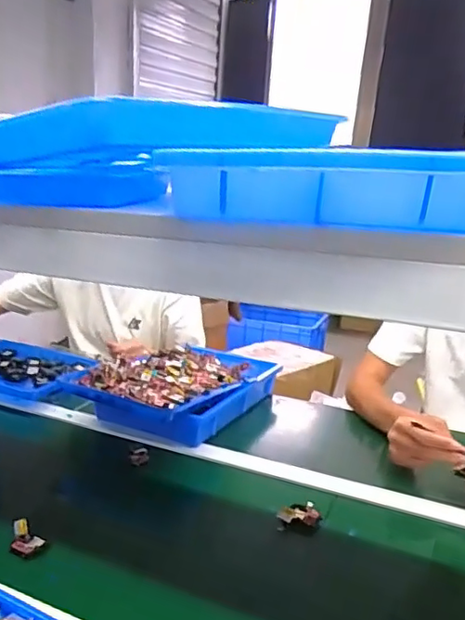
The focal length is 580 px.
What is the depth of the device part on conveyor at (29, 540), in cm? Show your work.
Edges: (23, 517), (23, 558)
Physical span ≈ 5.2 cm
Apparent span = 558 - 517 = 41 px
Depth = focal length * physical span / apparent span = 580 * 5.2 / 41 = 73.6 cm
